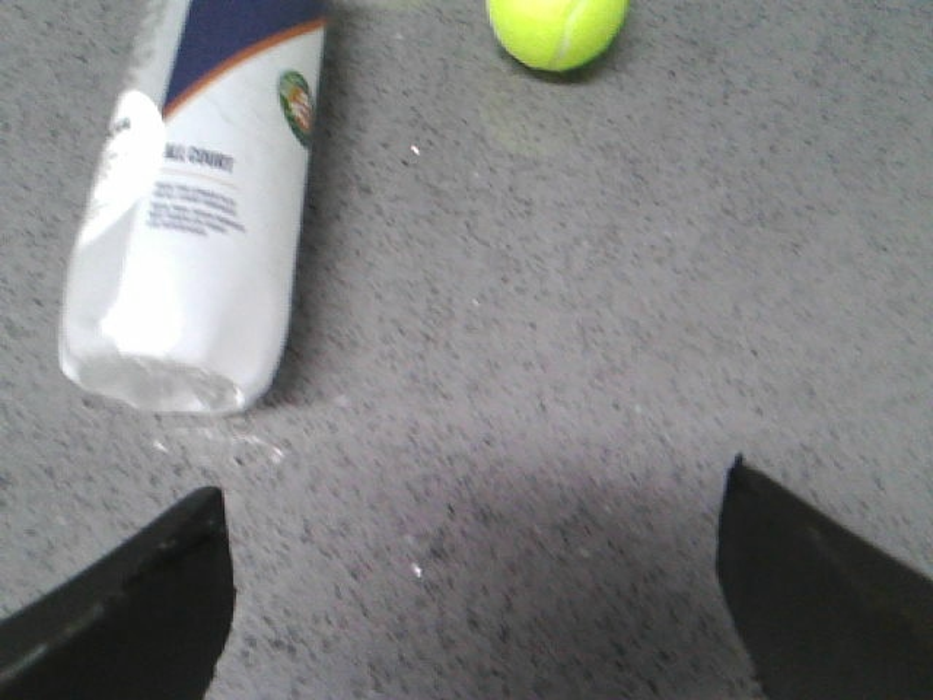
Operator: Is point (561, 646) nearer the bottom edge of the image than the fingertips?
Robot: yes
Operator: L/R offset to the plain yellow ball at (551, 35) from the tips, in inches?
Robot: 1.4 inches right
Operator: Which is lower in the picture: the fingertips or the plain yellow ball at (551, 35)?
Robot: the fingertips
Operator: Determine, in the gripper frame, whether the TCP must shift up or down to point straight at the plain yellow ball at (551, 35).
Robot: up
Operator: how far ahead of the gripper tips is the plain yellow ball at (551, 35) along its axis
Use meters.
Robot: 0.260 meters
